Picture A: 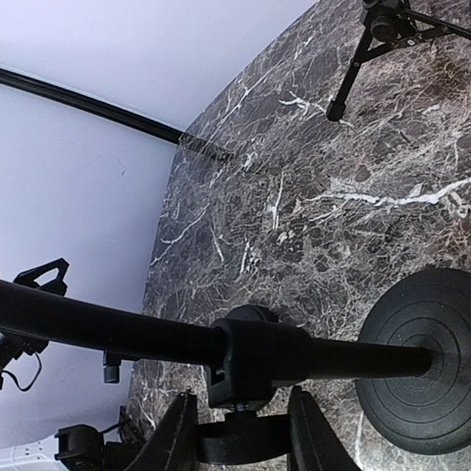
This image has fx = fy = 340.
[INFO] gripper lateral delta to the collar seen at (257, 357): 0.004 m to the right
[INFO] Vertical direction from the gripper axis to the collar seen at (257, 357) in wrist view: up
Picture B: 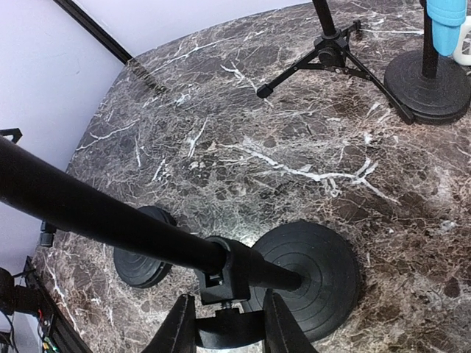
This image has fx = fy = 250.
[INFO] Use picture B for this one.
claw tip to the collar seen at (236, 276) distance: 0.015 m
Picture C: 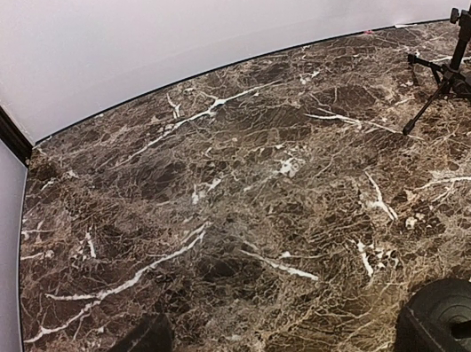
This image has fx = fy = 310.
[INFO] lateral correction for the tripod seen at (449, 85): right
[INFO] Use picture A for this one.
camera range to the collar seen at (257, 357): 0.093 m
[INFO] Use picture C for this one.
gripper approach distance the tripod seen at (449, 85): 0.355 m
